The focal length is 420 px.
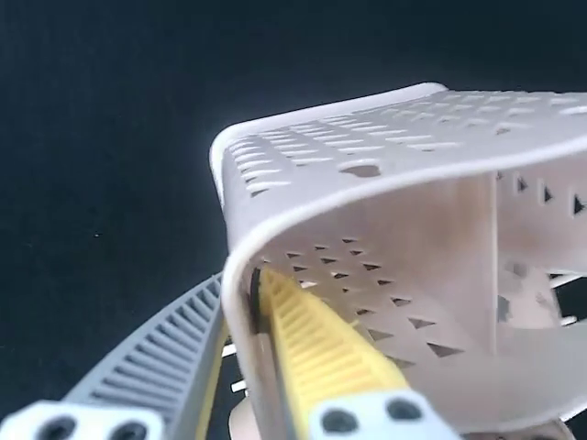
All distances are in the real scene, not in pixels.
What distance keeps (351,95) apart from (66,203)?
206 millimetres

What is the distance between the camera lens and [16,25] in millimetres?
279

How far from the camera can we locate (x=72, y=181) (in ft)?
0.91

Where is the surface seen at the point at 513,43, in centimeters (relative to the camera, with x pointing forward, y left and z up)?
(29.3, -16.1, 12.0)

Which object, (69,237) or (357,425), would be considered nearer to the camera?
(357,425)

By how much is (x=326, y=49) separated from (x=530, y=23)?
0.476 feet

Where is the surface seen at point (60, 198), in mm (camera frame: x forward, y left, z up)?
(278, 147, 10)

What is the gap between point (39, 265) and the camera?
283mm

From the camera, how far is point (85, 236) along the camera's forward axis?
280 millimetres

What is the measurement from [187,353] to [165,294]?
0.20 meters

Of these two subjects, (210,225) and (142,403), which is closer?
(142,403)

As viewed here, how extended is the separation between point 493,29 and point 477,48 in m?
0.02

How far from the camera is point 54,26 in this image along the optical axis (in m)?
0.28

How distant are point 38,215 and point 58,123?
63mm

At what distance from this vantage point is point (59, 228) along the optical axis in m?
0.28

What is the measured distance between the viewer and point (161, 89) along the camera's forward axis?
280 mm

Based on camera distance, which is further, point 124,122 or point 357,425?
point 124,122

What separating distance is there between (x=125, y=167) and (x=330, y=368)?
23.1 centimetres

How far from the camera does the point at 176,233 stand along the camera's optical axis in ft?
0.94

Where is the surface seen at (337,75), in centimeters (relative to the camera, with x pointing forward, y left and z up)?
(28.9, -3.8, 9.6)

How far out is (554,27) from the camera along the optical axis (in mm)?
292
